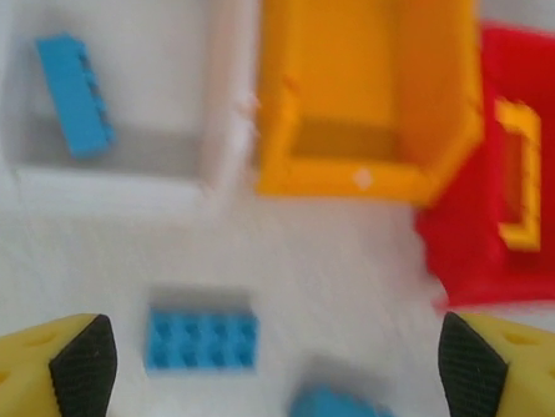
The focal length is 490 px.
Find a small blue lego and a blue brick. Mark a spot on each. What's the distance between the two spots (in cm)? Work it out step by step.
Small blue lego: pixel (71, 79), depth: about 25.8 cm
Blue brick: pixel (328, 416), depth: about 28.3 cm
Difference across the image: about 23.7 cm
Depth difference = 28.3 - 25.8 = 2.5 cm
Total distance = sqrt(difference across the image^2 + depth difference^2) = sqrt(23.7^2 + 2.5^2) = 23.8 cm
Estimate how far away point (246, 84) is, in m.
0.241
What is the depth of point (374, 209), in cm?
34.4
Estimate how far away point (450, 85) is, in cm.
29.8
